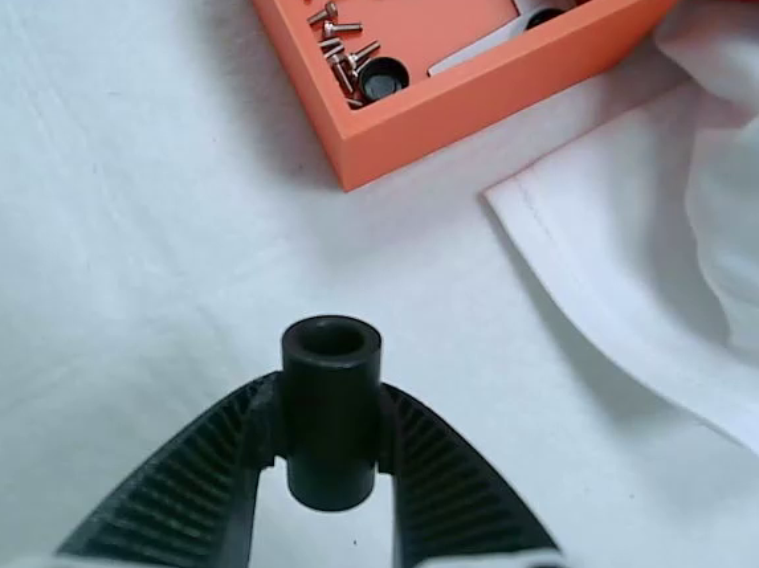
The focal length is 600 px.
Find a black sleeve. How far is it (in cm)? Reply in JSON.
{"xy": [330, 407], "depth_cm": 12.1}
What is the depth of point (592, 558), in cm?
18.4
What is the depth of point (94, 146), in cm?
19.8
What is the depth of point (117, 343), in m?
0.193
